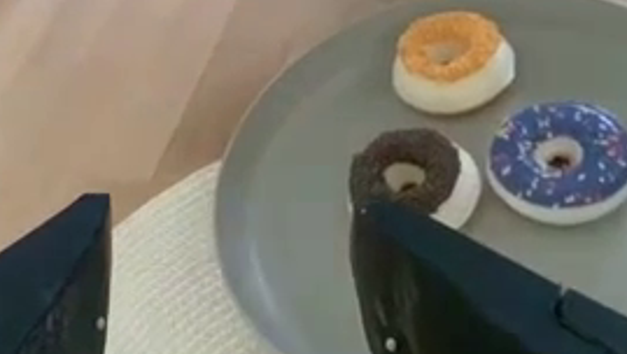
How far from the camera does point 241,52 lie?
16.79 inches

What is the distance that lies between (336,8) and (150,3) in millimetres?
135

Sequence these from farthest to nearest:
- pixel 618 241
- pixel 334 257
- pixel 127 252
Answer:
pixel 127 252 → pixel 334 257 → pixel 618 241

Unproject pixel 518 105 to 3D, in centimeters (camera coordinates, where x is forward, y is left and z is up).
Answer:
(33.4, -8.2, 3.0)

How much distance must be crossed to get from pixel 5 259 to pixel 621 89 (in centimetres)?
29.0

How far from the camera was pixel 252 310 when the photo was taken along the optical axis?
0.303 meters

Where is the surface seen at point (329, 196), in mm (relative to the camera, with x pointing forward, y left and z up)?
(338, -5, -8)

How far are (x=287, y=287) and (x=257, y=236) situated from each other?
0.098 ft

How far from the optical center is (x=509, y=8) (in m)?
0.358

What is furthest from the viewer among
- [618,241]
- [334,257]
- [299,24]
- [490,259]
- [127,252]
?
[299,24]

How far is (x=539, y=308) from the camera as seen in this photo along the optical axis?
0.079m

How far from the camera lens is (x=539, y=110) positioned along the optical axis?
0.314m

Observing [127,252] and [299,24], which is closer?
[127,252]

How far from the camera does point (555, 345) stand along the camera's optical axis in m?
0.072

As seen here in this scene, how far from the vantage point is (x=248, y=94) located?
0.405 meters

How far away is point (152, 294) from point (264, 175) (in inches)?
2.93

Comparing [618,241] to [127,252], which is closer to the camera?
[618,241]

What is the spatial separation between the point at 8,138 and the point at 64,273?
0.400 metres

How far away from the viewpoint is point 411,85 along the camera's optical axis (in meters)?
0.346

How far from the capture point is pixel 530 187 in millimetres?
296

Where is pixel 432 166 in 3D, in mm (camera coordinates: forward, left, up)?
(309, -44, 5)

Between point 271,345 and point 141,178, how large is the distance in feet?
0.456
